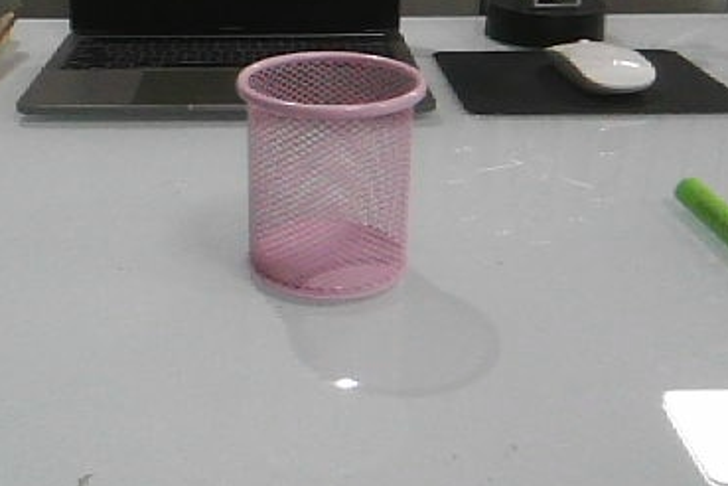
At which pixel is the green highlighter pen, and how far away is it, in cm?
(697, 198), 53.5 cm
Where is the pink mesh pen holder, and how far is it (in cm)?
(330, 133), 42.7 cm
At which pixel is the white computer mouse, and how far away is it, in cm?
(602, 66), 73.3 cm
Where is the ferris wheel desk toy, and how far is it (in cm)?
(549, 12), 86.8 cm
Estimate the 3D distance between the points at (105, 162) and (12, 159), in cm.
6.3
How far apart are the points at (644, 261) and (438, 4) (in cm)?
66.9
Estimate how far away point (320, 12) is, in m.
0.879
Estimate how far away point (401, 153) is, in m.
0.450
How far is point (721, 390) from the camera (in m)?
0.400
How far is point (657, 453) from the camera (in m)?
0.364
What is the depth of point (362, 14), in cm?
87.9
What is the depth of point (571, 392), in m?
0.399
